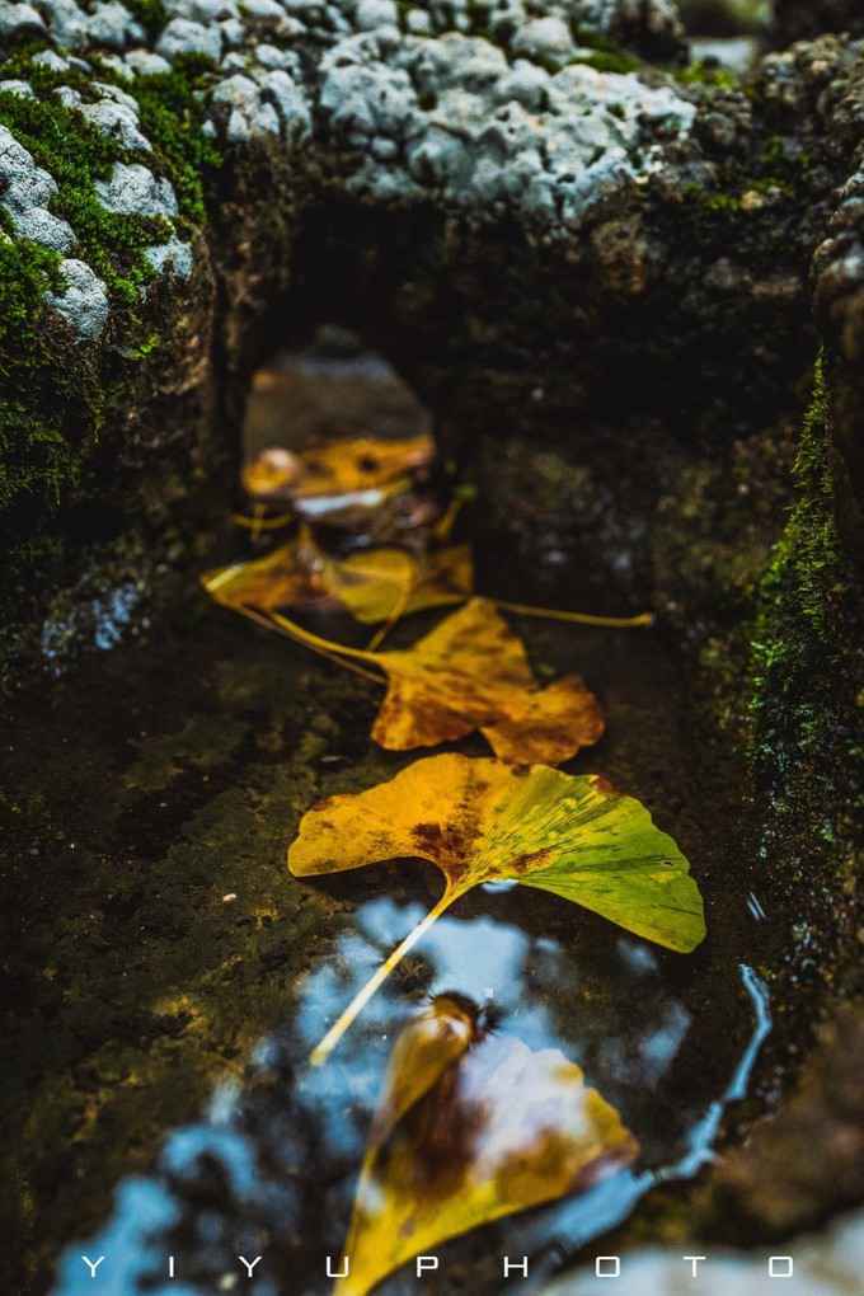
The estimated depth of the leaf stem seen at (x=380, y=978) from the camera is 8.5 inches.
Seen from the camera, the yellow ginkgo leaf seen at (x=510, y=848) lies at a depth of 9.2 inches.
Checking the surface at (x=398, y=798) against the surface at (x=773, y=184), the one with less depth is the surface at (x=398, y=798).
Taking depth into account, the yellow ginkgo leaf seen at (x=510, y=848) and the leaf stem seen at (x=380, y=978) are 1.4 inches apart.
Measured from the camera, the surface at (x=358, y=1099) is 7.9 inches away.
